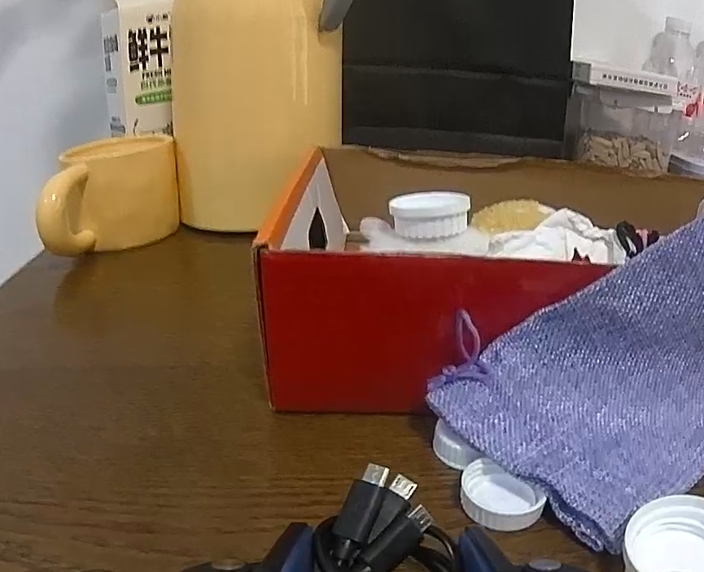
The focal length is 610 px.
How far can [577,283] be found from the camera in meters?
0.21

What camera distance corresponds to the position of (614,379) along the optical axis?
0.22 meters

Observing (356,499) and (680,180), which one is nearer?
(356,499)

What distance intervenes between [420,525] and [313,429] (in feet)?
0.30

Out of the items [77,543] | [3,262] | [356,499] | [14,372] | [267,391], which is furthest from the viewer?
[3,262]

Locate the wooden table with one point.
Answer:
(83,432)

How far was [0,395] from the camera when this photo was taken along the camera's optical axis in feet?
0.86

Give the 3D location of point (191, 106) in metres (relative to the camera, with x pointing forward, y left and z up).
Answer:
(0.448, 0.124, 0.141)

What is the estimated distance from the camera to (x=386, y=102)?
579 mm

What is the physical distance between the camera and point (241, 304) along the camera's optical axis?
35.1 centimetres

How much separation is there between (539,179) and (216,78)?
24.8 cm

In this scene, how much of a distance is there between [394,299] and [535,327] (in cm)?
5.3

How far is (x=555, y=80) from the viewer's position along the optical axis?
0.56 meters

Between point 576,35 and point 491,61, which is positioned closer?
point 491,61

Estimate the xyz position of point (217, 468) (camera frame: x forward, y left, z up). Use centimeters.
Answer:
(21.5, 5.1, -6.6)

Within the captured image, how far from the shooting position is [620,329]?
0.21 meters

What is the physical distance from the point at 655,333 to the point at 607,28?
0.57 m

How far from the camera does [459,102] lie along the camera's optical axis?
575 millimetres
